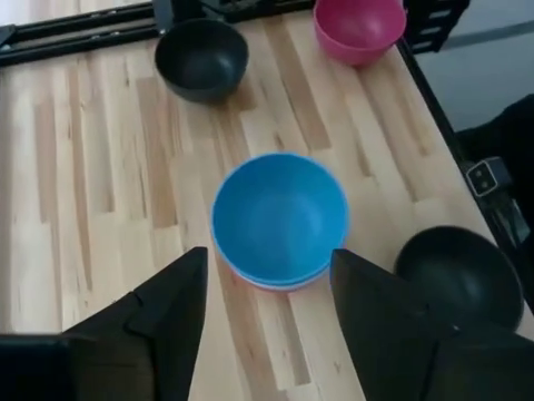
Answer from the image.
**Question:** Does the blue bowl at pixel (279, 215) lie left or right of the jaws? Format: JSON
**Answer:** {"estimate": "right"}

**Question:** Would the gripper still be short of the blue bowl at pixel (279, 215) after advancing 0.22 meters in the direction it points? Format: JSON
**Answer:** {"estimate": true}

